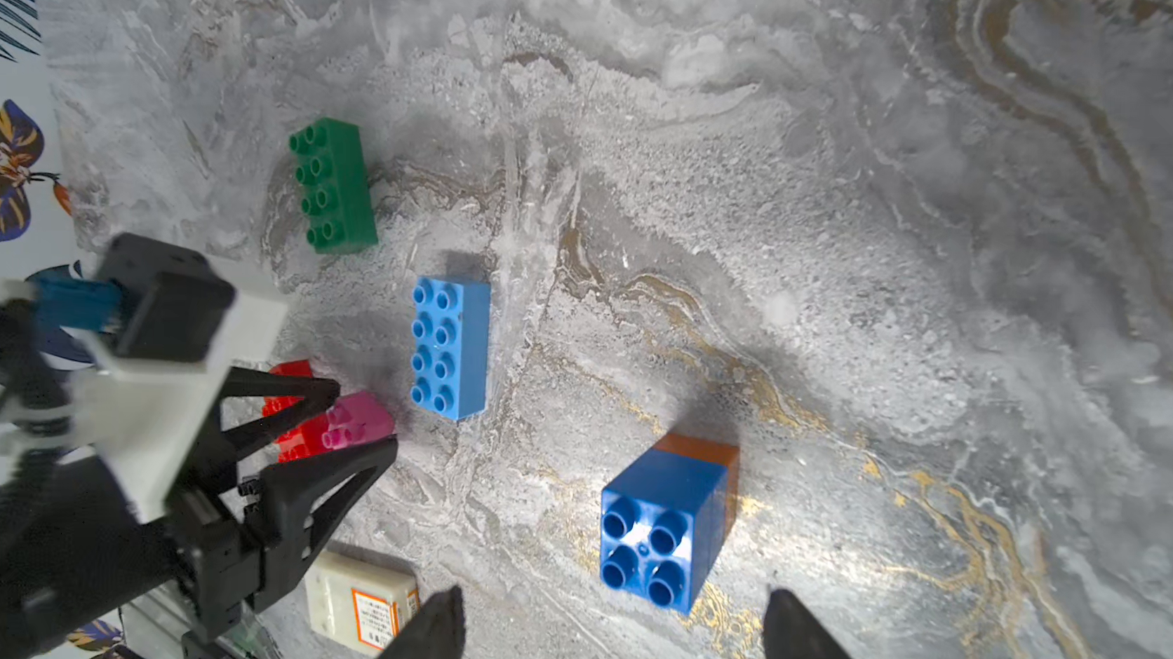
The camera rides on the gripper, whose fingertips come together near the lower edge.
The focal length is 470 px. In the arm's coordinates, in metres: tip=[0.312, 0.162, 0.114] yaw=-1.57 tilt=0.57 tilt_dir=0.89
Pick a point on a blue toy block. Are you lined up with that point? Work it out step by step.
Blue toy block: at (665, 503)
Spot straight below the gripper: (698, 511)
Gap right in the image ≈ -0.010 m
Gap up in the image ≈ 0.002 m
Image right, in the arm's axes = (cos(yaw), sin(yaw)) = (cos(-1.57), sin(-1.57)) = (0.001, -1.000)
Image up, in the arm's axes = (-sin(yaw), cos(yaw)) = (1.000, 0.001)
Move = gap right × image right + gap up × image up = -0.010 × (0.001, -1.000) + 0.002 × (1.000, 0.001) = (0.002, 0.010) m
Goal = tip + move = (0.312, 0.162) + (0.002, 0.010) = (0.314, 0.172) m
Length of the move = √(0.002² + 0.010²) = 0.010 m
Lined up (within 0.02 m)? 0.010 < 0.02, so yes
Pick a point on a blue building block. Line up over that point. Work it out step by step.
Blue building block: at (450, 327)
Spot straight below the gripper: (698, 511)
Gap right in the image ≈ -0.134 m
Gap up in the image ≈ 0.046 m
Image right, in the arm's axes = (cos(yaw), sin(yaw)) = (cos(-1.57), sin(-1.57)) = (0.001, -1.000)
Image up, in the arm's axes = (-sin(yaw), cos(yaw)) = (1.000, 0.001)
Move = gap right × image right + gap up × image up = -0.134 × (0.001, -1.000) + 0.046 × (1.000, 0.001) = (0.046, 0.134) m
Goal = tip + move = (0.312, 0.162) + (0.046, 0.134) = (0.358, 0.296) m
Length of the move = √(0.046² + 0.134²) = 0.142 m
Already lined up (within 0.02 m)? 0.142 ≥ 0.02, so no
